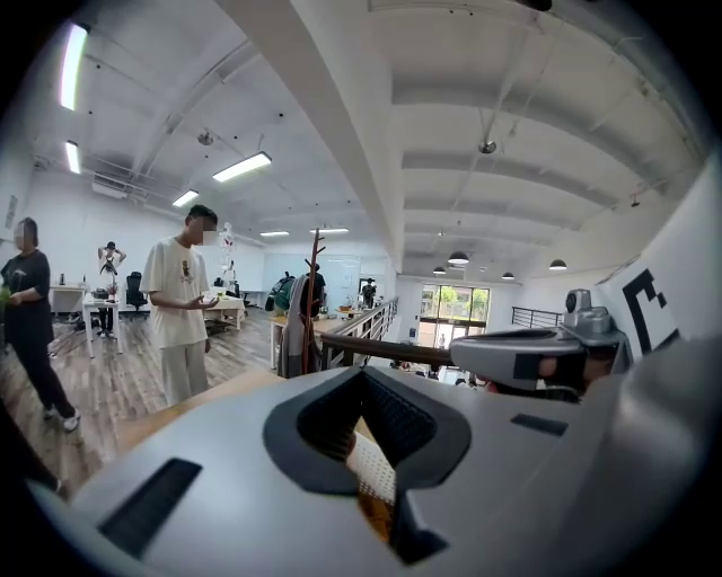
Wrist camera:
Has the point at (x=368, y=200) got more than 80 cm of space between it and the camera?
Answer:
yes
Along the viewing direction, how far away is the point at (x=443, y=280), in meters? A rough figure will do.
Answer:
5.70
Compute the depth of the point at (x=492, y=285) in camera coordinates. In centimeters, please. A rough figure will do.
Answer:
530
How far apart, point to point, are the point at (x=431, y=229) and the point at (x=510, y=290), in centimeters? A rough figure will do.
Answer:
404
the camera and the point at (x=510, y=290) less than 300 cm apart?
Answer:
no
